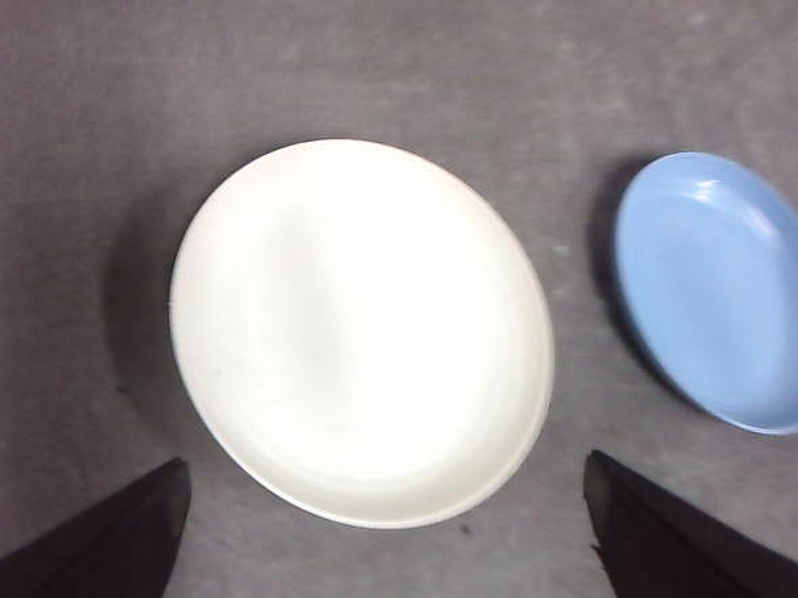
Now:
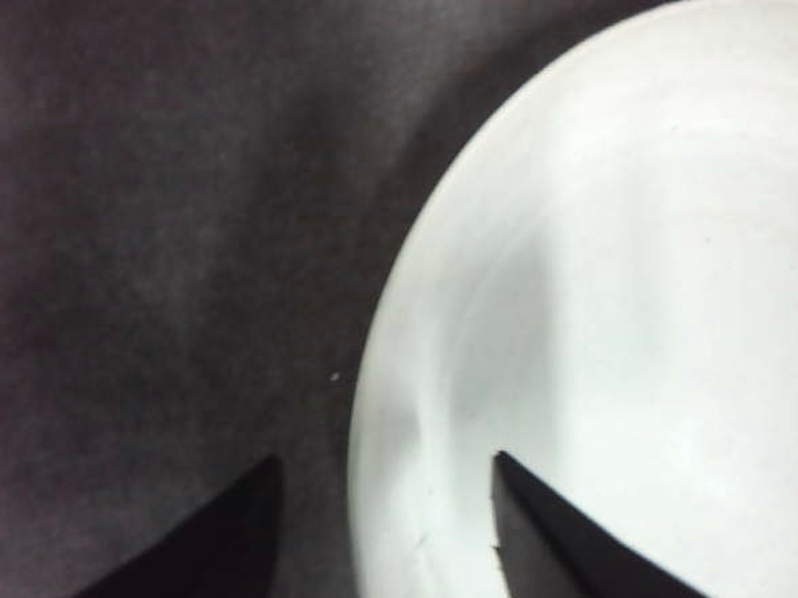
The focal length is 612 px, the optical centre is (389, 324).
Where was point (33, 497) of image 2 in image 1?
[24, 357]
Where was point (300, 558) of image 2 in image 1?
[158, 387]
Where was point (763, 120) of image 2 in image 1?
[361, 192]
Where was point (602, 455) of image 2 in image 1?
[308, 337]
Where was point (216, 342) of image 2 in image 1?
[113, 289]
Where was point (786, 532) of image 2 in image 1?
[410, 373]
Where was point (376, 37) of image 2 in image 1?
[182, 166]
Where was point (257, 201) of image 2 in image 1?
[130, 231]
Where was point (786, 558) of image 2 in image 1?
[412, 385]
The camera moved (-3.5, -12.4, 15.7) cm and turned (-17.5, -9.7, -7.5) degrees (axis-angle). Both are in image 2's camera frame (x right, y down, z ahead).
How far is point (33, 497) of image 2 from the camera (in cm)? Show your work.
Match in image 1: (24, 357)
Lens distortion: small
Without the rotation = (24, 357) rotated by (17.5, 9.7, 7.5) degrees = (152, 132)
Shift in y = 132 - 497 = -365 px
Pixels from centre = 132 - 324 = -192 px
Depth = (focal length * move down - pixels from centre * move ahead) / shift = (612 * (-12.4) - (-192) * 15.7) / (-365) = (-7588.8 - (-3014.4)) / (-365) = -4574.4 / (-365) = 12.5 cm
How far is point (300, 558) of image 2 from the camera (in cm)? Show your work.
Match in image 1: (158, 387)
Lens distortion: small
Without the rotation = (158, 387) rotated by (17.5, 9.7, 7.5) degrees = (273, 176)
Shift in y = 176 - 558 = -382 px
Pixels from centre = 176 - 324 = -148 px
Depth = (focal length * move down - pixels from centre * move ahead) / shift = (612 * (-12.4) - (-148) * 15.7) / (-382) = (-7588.8 - (-2323.6)) / (-382) = -5265.2 / (-382) = 13.8 cm
